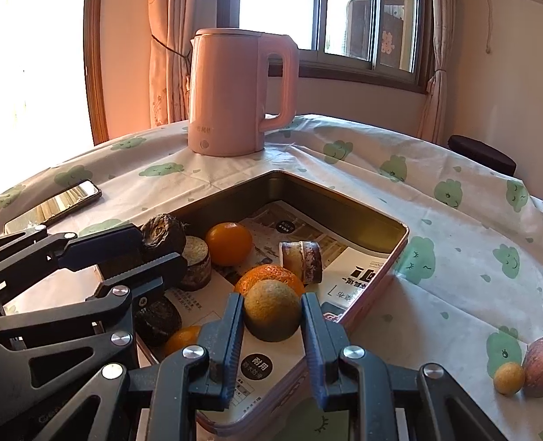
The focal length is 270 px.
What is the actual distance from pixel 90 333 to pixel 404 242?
19.9 cm

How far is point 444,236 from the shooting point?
0.264 meters

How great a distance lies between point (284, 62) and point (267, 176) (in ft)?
0.728

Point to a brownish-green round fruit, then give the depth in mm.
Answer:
[272,310], 101 mm

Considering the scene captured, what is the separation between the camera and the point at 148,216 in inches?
10.48

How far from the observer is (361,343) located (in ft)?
0.514

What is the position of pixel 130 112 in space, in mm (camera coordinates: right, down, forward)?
(-550, -430, 892)

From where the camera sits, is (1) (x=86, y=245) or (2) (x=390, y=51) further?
(2) (x=390, y=51)

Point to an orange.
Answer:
(267, 277)

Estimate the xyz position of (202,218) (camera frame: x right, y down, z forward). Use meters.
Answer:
(-0.059, -0.002, 0.226)

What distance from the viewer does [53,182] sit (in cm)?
30.6

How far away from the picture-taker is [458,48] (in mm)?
1570

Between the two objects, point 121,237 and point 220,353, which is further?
point 121,237

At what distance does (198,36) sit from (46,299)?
0.403 m

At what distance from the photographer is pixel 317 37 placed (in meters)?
1.207

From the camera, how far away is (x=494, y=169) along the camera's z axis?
4.516ft

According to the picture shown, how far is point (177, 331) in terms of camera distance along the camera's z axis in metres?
0.139

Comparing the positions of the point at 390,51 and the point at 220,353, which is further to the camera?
the point at 390,51

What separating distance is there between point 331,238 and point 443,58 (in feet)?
7.459
